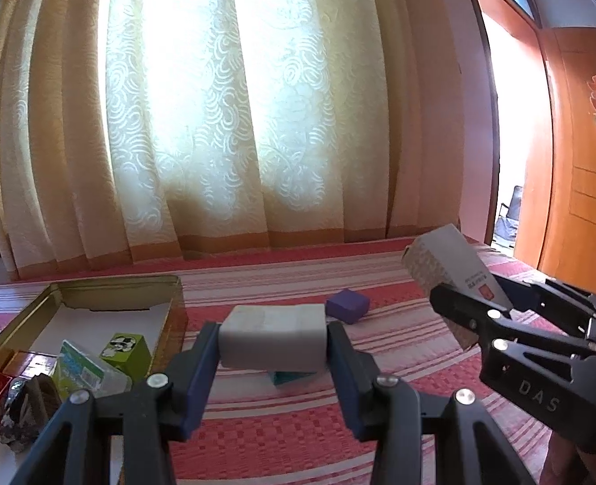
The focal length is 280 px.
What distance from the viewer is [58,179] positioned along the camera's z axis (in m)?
0.32

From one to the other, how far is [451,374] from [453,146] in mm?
536

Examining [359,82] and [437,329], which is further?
[359,82]

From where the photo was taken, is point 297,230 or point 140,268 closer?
point 140,268

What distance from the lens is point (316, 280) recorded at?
39.5 centimetres

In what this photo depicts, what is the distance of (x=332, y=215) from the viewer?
518 millimetres

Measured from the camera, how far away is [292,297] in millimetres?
348

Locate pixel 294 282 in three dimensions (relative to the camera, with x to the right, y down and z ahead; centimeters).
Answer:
(-0.5, 5.6, 38.7)

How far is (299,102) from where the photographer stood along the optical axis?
41.9 centimetres

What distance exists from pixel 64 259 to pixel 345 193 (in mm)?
559

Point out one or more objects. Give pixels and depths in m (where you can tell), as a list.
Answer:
- orange door (575, 154)
- purple box (347, 306): 0.294 m
- green box (128, 351): 0.178 m
- gold tin (164, 297)
- white rounded box (274, 333): 0.107 m

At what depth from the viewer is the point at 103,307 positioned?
27.6cm

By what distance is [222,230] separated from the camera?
46.3cm

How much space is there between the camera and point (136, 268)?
412 mm

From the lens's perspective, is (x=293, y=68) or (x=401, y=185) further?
(x=401, y=185)

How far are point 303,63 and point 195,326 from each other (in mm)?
429

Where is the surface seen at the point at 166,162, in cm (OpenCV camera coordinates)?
(-23.1, -14.7, 43.3)

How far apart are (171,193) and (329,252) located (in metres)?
0.30
